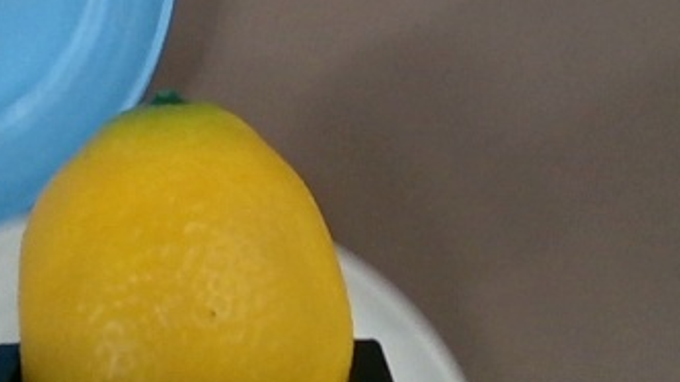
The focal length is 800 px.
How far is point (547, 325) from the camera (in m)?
0.28
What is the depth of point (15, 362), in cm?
14.6
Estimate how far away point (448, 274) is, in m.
0.27
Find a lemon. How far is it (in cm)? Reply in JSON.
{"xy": [185, 319], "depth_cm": 12.3}
